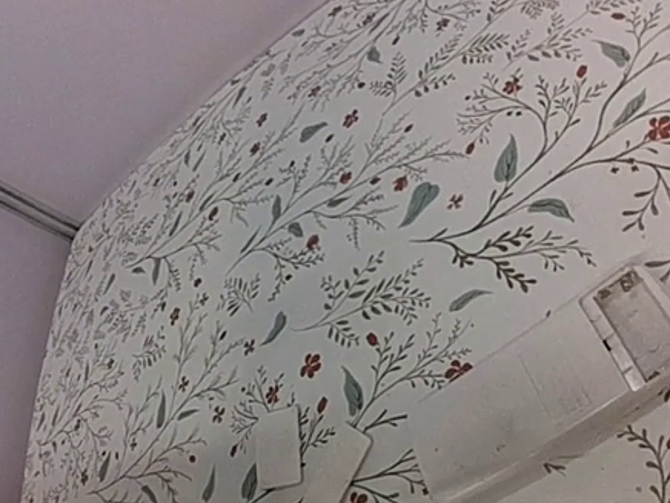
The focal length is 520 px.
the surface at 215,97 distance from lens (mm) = 648
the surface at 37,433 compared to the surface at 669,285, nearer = surface at 669,285
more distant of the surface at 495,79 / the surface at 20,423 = surface at 20,423
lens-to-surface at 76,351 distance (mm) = 617
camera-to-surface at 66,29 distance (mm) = 590
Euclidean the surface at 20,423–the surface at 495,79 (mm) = 771
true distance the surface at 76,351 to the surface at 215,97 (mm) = 374
